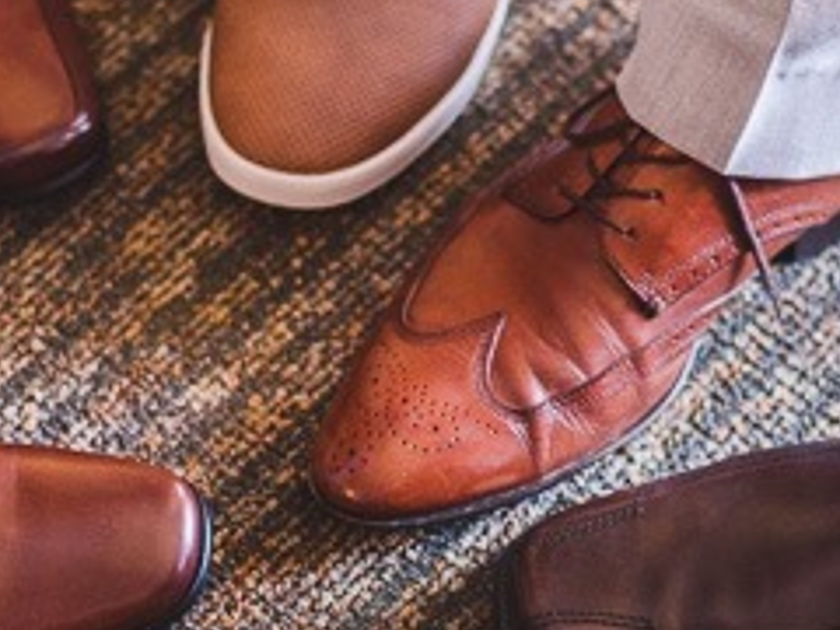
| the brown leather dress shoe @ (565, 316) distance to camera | 44.0 in |
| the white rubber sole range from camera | 46.2 in |
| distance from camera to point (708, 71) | 41.9 in |
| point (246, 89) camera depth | 46.1 in |
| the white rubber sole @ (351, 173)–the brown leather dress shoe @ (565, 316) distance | 4.5 in |
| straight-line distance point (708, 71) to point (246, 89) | 7.9 in |
